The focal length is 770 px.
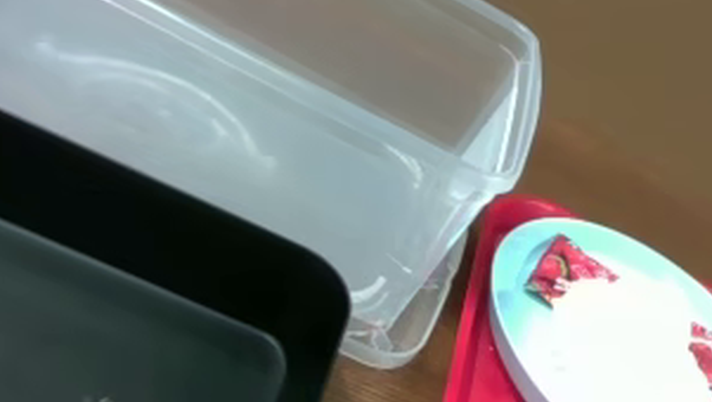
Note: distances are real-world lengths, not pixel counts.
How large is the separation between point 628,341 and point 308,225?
0.169 meters

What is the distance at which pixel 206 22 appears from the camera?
477 millimetres

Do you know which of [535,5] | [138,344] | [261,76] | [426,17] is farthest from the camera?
[535,5]

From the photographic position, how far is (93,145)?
35.8cm

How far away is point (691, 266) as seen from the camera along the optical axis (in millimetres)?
512

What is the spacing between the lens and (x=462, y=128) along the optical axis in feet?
1.505

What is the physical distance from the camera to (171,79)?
11.60 inches

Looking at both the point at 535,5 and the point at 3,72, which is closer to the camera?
the point at 3,72

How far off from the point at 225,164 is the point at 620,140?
39.6 centimetres

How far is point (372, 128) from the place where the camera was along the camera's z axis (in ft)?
0.886

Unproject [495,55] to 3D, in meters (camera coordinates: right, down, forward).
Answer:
(0.079, -0.082, 0.425)

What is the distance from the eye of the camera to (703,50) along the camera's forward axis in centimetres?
55.7

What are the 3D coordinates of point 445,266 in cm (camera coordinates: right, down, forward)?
(4.5, 3.2, 38.3)

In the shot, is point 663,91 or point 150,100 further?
point 663,91

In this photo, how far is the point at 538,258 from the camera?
0.401 meters

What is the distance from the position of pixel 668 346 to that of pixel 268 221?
0.686 feet

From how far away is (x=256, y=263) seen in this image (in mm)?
307

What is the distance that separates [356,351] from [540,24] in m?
0.350

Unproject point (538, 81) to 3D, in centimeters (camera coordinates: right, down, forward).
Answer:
(8.7, -5.7, 35.9)

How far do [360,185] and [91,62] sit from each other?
11.2 centimetres

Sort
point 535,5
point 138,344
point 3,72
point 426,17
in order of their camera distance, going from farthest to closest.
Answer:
point 535,5 > point 426,17 > point 3,72 > point 138,344

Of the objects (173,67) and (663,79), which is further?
(663,79)

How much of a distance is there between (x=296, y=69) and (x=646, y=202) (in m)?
0.280
